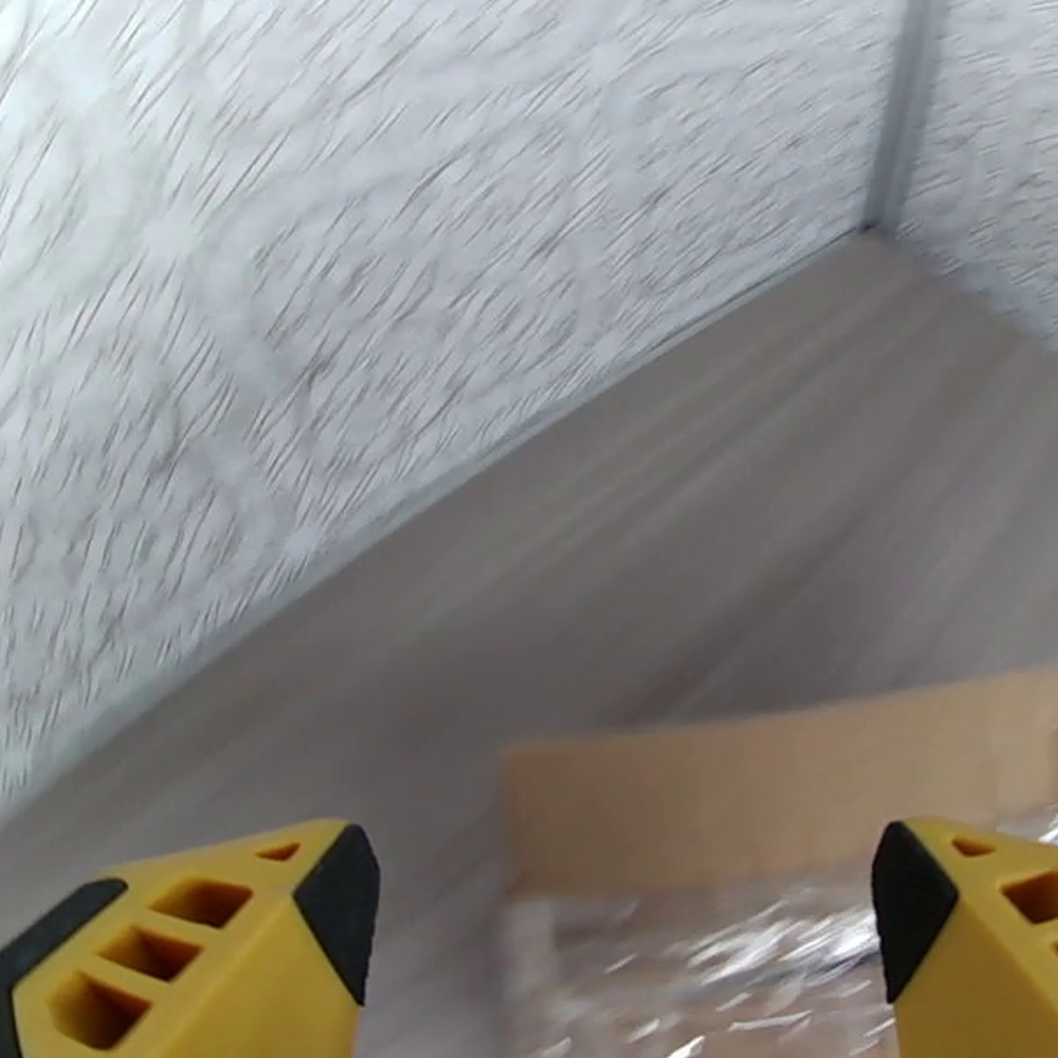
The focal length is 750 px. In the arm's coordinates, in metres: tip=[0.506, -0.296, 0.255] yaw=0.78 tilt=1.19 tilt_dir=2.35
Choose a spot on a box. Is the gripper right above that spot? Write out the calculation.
Box: pixel (674, 816)
Going straight down, the gripper lands at: (612, 941)
Error right in the picture ≈ 0.015 m
Error up in the picture ≈ 0.032 m
Picture right, in the arm's axes = (cos(yaw), sin(yaw)) = (cos(0.78), sin(0.78)) = (0.711, 0.703)
Picture up, in the arm's axes = (-sin(yaw), cos(yaw)) = (-0.703, 0.711)
Move = error right × picture right + error up × picture up = 0.015 × (0.711, 0.703) + 0.032 × (-0.703, 0.711) = (-0.012, 0.033) m
New position = tip + move = (0.506, -0.296) + (-0.012, 0.033) = (0.494, -0.263) m
Length of the move = √((-0.012)² + 0.033²) = 0.035 m
Lined up (within 0.02 m)? 0.035 ≥ 0.02, so no
